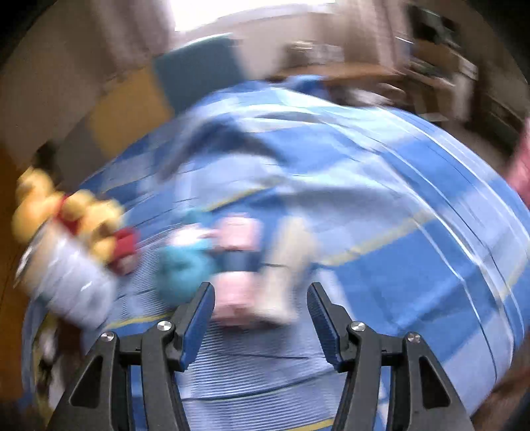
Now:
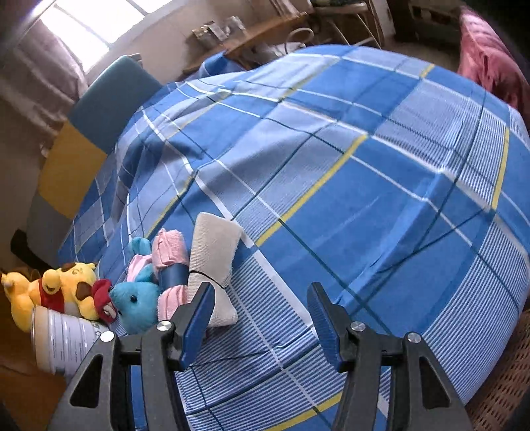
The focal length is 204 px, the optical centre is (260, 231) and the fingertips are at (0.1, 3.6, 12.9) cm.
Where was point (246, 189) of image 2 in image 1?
[328, 213]
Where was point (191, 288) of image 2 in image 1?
[267, 279]
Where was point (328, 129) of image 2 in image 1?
[404, 193]
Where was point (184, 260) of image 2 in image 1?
[254, 251]
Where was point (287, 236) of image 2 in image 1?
[358, 267]
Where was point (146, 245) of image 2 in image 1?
[206, 219]
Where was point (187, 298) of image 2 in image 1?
[256, 286]
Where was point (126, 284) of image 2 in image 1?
[178, 246]
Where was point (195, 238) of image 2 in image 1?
[282, 237]
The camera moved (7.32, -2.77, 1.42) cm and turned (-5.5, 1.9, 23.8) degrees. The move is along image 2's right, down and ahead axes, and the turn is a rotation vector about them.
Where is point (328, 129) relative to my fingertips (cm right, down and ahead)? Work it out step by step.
In image 1: (404, 193)
Lens distortion: too large to triangulate
Depth ≈ 20.5 cm
Right of the camera ≈ 7.8 cm
Down from the camera ≈ -11.8 cm
From the fingertips = (right, down, depth) - fingertips = (7.8, -11.8, 20.5) - (0.1, 3.6, 12.9) = (7.7, -15.4, 7.6) cm
Between the fingers? no
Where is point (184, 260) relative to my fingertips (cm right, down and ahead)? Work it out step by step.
In image 1: (254, 251)
Lens distortion: too large to triangulate
Depth ≈ 20.4 cm
Right of the camera ≈ -8.1 cm
Down from the camera ≈ 3.1 cm
From the fingertips = (right, down, depth) - fingertips = (-8.1, 3.1, 20.4) - (0.1, 3.6, 12.9) = (-8.2, -0.5, 7.5) cm
Between the fingers? no
